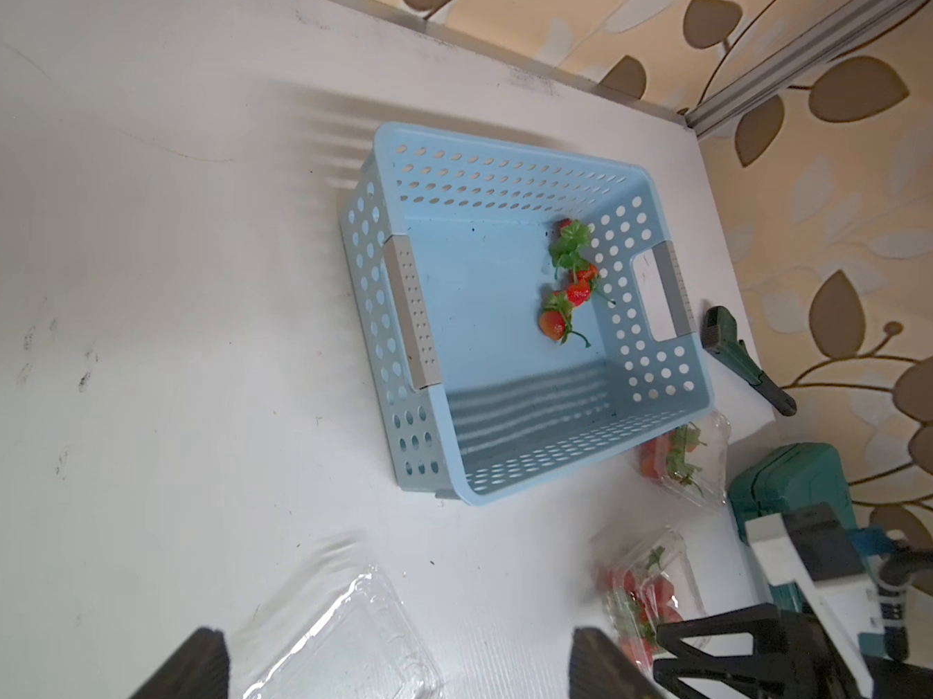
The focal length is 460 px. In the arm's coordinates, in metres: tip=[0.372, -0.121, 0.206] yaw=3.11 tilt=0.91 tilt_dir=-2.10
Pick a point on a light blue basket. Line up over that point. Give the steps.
Light blue basket: pixel (505, 409)
Going straight down, the gripper lands at: (214, 583)
Offset right in the image: about 0.212 m
Offset up in the image: about 0.117 m
Image right, in the arm's axes = (cos(yaw), sin(yaw)) = (cos(3.11), sin(3.11)) = (-1.000, 0.032)
Image up, in the arm's axes = (-sin(yaw), cos(yaw)) = (-0.032, -1.000)
Move = offset right * image right + offset up * image up = 0.212 * (-1.000, 0.032) + 0.117 * (-0.032, -1.000) = (-0.216, -0.110) m
Goal = tip + move = (0.372, -0.121) + (-0.216, -0.110) = (0.156, -0.231) m
Distance to move = sqrt((-0.216)^2 + (-0.110)^2) = 0.242 m
Already lined up (within 0.02 m)? 0.242 >= 0.02, so no
